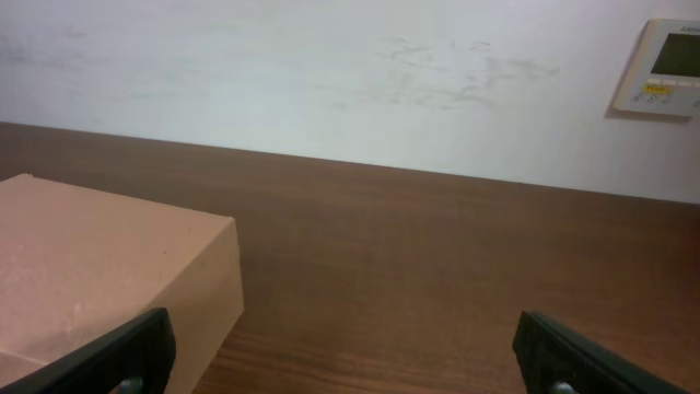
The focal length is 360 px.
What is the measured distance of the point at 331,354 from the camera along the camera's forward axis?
0.28 metres

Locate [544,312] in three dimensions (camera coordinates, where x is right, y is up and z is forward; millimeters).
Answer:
(191, -113, 341)

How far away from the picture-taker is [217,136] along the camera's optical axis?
0.65 m

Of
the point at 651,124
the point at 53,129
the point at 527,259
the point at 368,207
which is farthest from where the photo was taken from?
the point at 53,129

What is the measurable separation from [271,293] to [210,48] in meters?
0.43

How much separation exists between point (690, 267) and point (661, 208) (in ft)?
0.58

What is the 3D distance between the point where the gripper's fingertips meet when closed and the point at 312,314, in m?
0.24

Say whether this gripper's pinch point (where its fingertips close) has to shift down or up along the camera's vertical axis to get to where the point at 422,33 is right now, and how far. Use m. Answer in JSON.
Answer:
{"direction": "up", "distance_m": 0.276}

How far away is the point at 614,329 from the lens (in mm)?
328

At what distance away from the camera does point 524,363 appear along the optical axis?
0.297 ft

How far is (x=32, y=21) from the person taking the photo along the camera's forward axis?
0.59 meters

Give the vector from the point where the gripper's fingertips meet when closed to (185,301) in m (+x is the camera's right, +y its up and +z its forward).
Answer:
(-0.100, -0.031, 0.125)

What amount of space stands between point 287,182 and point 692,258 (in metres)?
0.55

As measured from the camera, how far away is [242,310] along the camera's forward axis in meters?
0.32

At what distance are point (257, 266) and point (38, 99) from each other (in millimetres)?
610

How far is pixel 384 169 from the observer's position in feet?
2.02

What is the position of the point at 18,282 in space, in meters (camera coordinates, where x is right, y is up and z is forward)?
(-0.182, -0.048, 0.195)

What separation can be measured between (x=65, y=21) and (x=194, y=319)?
2.046ft

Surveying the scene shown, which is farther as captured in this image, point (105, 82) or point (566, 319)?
point (105, 82)

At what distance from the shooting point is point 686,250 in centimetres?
45.8

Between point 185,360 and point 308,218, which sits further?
point 308,218

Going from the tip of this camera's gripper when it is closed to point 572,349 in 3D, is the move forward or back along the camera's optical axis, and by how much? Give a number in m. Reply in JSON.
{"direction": "back", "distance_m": 0.023}

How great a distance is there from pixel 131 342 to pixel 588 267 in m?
0.47

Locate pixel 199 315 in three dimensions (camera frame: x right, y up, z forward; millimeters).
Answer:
(-100, -81, 239)

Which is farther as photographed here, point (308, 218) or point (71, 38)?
point (71, 38)

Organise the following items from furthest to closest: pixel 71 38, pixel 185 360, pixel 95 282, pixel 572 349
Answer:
pixel 71 38 → pixel 185 360 → pixel 95 282 → pixel 572 349

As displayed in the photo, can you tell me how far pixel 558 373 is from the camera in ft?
0.25
